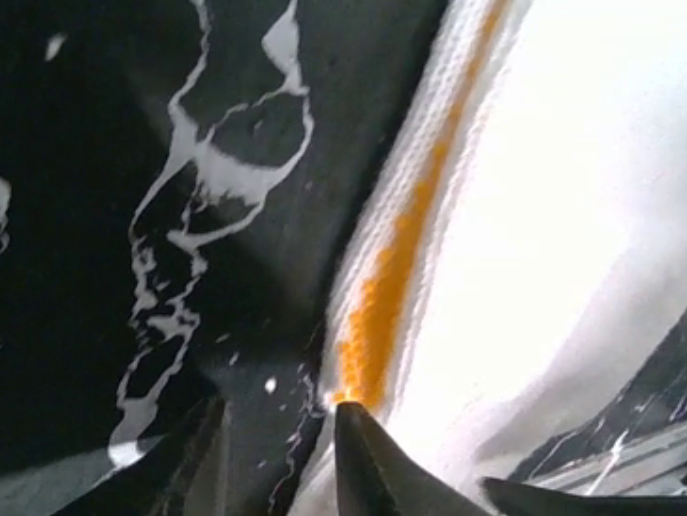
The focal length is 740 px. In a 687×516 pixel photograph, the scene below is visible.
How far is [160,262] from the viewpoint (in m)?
0.118

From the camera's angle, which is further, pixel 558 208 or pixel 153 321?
pixel 558 208

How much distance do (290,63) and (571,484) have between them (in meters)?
0.273

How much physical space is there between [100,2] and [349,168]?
2.11 inches

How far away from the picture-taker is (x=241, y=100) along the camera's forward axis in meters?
0.110

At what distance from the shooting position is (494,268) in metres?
0.147

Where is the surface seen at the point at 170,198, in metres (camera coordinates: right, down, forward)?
(-0.026, -0.009, 0.112)

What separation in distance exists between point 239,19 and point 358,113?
29 mm

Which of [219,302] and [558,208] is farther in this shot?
[558,208]

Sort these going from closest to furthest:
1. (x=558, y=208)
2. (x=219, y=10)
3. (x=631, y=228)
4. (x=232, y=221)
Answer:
1. (x=219, y=10)
2. (x=232, y=221)
3. (x=558, y=208)
4. (x=631, y=228)

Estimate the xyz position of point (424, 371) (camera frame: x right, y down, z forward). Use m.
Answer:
(0.016, 0.023, 0.148)

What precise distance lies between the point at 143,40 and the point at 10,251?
0.113ft

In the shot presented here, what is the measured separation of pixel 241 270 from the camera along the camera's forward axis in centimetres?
13.0

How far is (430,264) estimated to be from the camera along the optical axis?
130 mm

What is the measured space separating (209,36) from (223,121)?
13 mm

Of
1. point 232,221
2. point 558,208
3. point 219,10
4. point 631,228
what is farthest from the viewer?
point 631,228

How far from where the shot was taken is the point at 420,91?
0.127 metres

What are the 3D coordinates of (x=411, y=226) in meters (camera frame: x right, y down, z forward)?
(0.012, -0.005, 0.136)

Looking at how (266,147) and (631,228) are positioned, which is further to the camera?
(631,228)

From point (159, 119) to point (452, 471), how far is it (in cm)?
13.3

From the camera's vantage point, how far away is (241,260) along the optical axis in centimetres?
12.8

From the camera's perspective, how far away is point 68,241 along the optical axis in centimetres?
10.5

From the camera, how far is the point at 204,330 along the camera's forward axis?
5.23 inches
